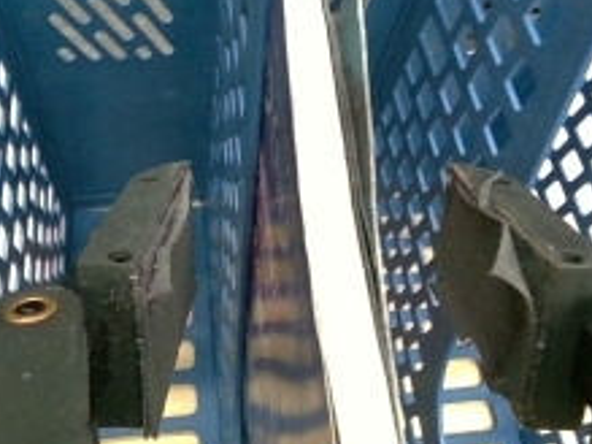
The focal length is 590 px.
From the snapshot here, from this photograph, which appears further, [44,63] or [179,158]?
[179,158]

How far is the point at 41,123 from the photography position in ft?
0.90

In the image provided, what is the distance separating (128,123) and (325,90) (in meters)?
0.22

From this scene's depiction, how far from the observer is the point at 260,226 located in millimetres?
158

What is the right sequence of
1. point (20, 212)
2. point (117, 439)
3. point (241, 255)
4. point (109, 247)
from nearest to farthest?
point (109, 247) < point (241, 255) < point (20, 212) < point (117, 439)

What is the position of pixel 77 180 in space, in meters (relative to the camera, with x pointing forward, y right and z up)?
(0.331, -0.126, 0.024)

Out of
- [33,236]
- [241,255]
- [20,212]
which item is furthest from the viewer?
[33,236]

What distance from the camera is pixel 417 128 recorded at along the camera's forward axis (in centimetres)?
25.3

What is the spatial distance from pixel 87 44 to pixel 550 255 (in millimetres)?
217

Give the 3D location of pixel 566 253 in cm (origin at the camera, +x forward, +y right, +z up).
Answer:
(7.9, 3.6, -0.4)

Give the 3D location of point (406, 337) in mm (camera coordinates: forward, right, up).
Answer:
(277, 51, -52)

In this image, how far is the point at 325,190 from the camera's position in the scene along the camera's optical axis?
87 millimetres

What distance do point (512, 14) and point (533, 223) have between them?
0.380 feet

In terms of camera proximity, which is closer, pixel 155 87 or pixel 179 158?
pixel 155 87

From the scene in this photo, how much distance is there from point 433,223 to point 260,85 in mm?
124

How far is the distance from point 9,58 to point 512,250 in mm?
209

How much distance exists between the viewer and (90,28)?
0.23m

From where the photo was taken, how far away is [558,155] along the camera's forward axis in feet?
0.96

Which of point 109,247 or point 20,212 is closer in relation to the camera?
point 109,247

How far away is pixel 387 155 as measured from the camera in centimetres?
28.1

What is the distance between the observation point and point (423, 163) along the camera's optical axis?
0.815ft

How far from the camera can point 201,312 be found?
345 mm
